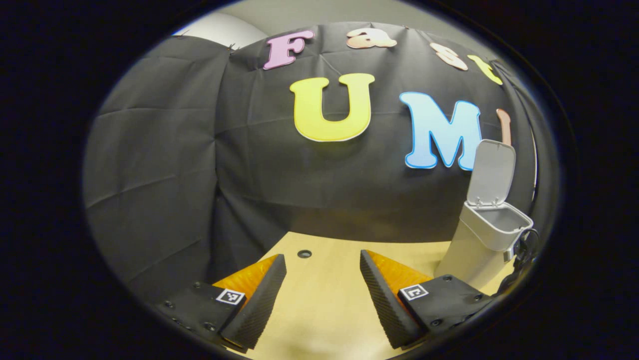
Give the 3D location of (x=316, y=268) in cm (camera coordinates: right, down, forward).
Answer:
(-1.1, 32.3, 48.0)

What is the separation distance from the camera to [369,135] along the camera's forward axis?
545 millimetres

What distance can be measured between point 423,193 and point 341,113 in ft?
1.54

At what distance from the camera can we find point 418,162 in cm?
50.0

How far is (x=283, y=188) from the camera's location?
0.68 meters

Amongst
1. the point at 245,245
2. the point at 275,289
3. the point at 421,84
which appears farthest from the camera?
the point at 245,245

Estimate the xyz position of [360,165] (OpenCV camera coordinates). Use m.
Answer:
(0.152, -0.083, 0.571)

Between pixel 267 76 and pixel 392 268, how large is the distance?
3.063 ft

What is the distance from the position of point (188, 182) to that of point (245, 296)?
80.3 centimetres

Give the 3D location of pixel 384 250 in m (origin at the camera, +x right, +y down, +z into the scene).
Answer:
(0.265, 0.304, 0.563)

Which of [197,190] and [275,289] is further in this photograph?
[197,190]

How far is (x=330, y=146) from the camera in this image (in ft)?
1.94

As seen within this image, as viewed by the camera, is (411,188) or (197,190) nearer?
(411,188)

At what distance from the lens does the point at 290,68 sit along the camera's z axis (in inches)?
22.67

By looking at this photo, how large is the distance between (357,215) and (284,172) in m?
0.36

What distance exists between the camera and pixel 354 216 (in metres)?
0.61

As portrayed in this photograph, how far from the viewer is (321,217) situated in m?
0.65

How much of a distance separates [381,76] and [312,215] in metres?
0.74

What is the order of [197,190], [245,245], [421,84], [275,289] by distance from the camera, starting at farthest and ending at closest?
[245,245], [197,190], [421,84], [275,289]

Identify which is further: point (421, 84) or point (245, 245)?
point (245, 245)

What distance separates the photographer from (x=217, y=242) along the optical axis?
2.562 ft

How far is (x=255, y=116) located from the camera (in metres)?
0.66

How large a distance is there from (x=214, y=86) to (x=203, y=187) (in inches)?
27.01
